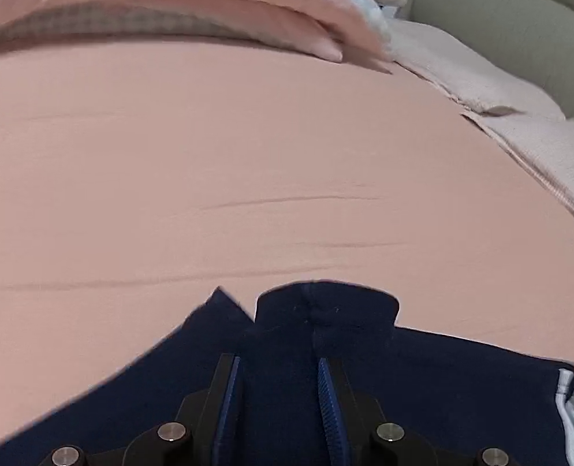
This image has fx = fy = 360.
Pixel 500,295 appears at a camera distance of 0.219 metres.
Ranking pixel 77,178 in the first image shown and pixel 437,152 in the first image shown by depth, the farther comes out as pixel 437,152 in the first image shown.
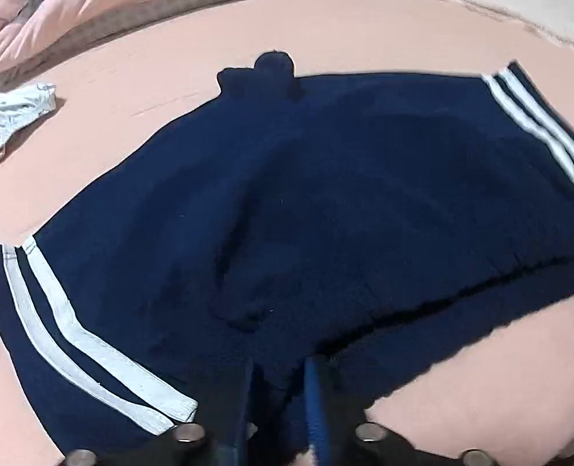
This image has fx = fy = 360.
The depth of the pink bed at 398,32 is 0.408 metres.
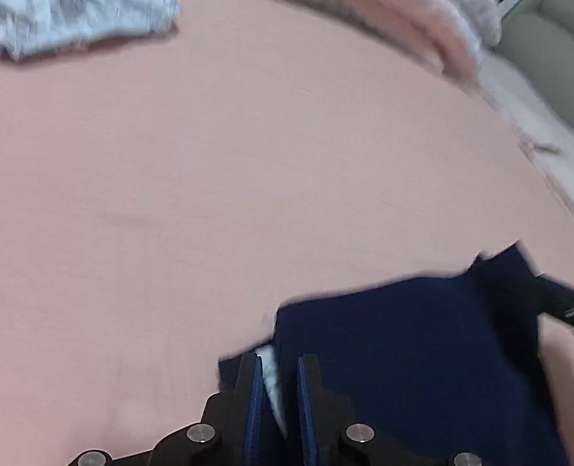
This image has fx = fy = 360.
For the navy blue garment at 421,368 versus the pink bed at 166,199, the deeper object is the pink bed.
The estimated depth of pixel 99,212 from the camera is 0.188 metres.
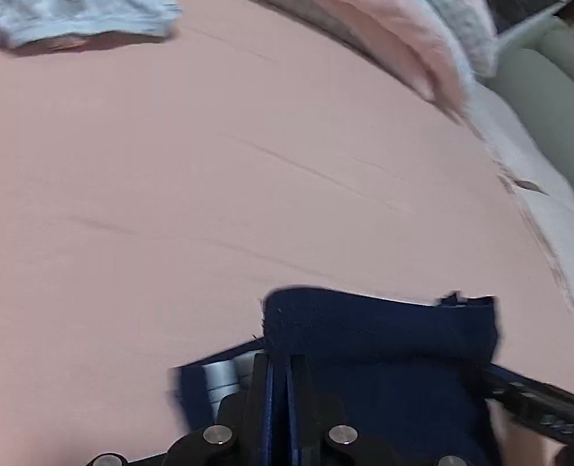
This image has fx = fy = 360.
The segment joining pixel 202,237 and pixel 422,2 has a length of 0.752 metres.
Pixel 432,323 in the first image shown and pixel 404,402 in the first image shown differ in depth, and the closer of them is pixel 404,402 in the first image shown.
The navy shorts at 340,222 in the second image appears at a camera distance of 0.148 metres.
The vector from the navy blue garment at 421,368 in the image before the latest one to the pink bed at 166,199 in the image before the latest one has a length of 0.173 metres.
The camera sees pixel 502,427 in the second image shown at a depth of 0.109 metres.
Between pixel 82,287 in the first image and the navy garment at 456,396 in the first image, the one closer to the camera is the navy garment at 456,396 in the first image.
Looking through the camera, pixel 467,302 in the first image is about 0.208 metres away.
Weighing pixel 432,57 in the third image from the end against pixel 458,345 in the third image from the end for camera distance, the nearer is pixel 458,345 in the third image from the end.
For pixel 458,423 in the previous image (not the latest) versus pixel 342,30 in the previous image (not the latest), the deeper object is pixel 342,30 in the previous image (not the latest).
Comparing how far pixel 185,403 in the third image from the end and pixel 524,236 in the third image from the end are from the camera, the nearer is pixel 185,403 in the third image from the end.
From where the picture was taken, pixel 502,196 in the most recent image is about 0.640 metres away.
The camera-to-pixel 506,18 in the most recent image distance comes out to 1.691 metres.
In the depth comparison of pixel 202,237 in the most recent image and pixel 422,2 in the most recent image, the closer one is pixel 202,237 in the most recent image.
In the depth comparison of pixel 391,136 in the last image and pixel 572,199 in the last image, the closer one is pixel 391,136 in the last image.
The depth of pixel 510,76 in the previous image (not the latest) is 1.012 metres.
